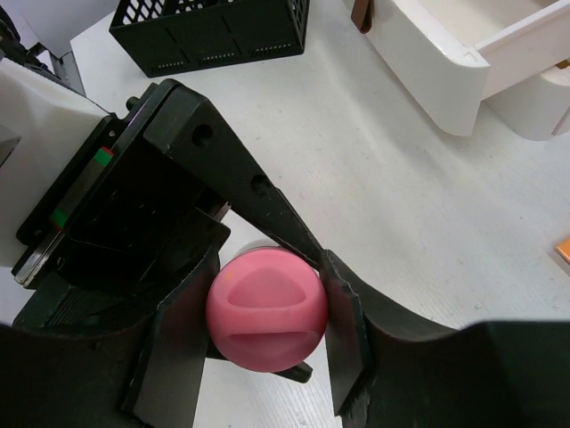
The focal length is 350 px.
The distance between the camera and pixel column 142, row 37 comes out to 47.3 centimetres.
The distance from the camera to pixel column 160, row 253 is 15.0 centimetres.
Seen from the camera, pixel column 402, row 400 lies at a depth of 5.1 centimetres.
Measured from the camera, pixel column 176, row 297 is 9.2 centimetres away.
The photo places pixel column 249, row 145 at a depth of 43.5 centimetres.
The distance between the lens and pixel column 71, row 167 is 11.3 centimetres.
